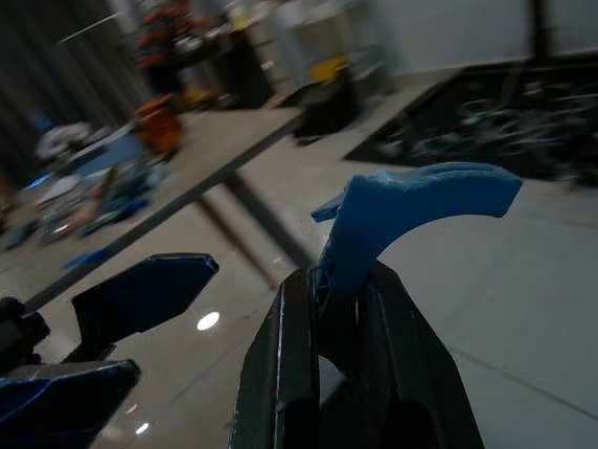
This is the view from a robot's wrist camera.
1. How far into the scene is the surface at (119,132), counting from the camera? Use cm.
100.9
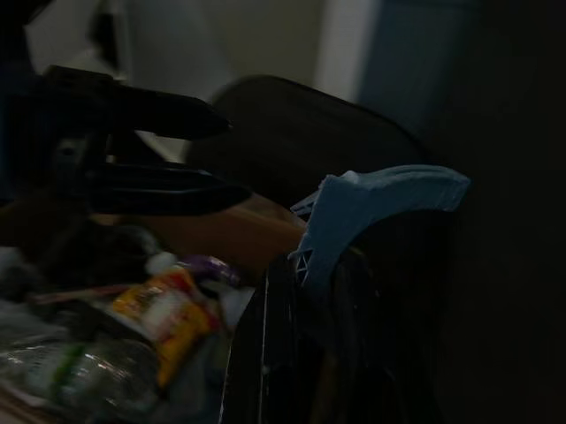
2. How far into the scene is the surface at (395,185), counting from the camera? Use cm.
8.5
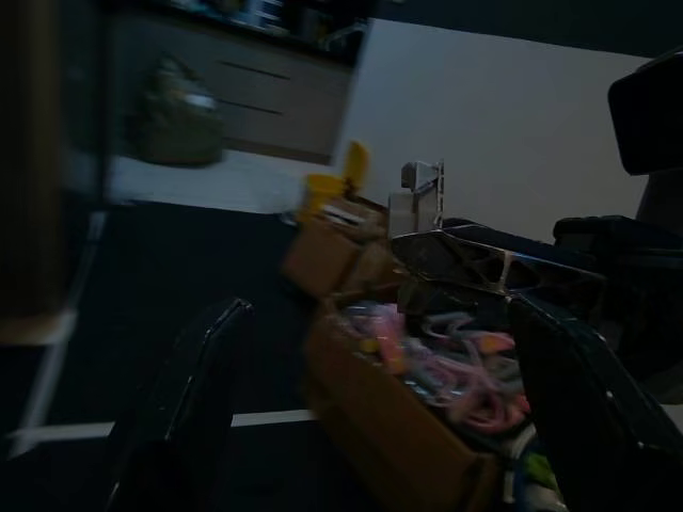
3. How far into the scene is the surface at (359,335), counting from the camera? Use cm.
94.0
